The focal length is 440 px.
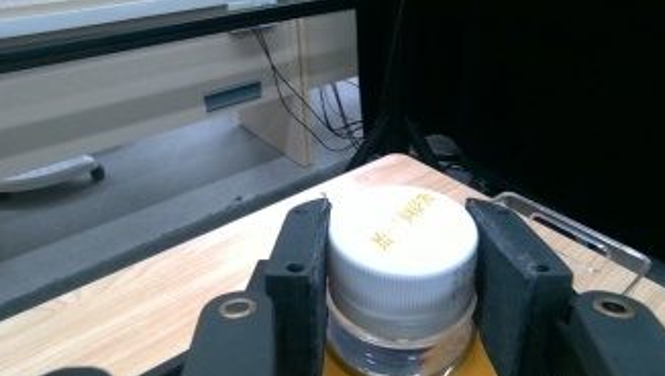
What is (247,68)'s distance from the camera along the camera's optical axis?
1.567 metres

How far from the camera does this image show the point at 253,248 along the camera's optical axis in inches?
20.96

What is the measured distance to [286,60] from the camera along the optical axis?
1.640 m

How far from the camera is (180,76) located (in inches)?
56.70

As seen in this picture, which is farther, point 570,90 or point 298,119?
point 298,119

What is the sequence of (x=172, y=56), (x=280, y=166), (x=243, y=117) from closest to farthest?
1. (x=172, y=56)
2. (x=280, y=166)
3. (x=243, y=117)

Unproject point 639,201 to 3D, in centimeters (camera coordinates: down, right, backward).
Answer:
(3.8, 88.7, -123.2)

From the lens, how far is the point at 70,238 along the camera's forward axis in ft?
4.984

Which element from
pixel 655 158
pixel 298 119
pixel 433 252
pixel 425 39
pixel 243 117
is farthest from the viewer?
pixel 243 117

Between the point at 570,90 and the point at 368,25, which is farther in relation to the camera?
the point at 368,25

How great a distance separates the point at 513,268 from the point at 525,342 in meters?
0.012

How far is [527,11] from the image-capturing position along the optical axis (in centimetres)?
128.7

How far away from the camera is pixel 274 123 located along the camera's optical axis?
196.4 cm

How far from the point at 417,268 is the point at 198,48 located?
1.502m

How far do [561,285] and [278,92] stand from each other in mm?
1680

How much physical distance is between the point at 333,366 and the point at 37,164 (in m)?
1.489

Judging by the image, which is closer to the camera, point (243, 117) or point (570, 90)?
point (570, 90)

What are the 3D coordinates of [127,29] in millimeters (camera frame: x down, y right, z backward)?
(-362, -470, -1047)

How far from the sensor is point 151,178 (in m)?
1.837

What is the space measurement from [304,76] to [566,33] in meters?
0.899

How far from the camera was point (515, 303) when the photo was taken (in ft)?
0.222

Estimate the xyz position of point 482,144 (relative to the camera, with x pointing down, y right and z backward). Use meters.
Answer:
(-0.159, 0.547, -1.595)

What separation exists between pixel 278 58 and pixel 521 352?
5.377ft
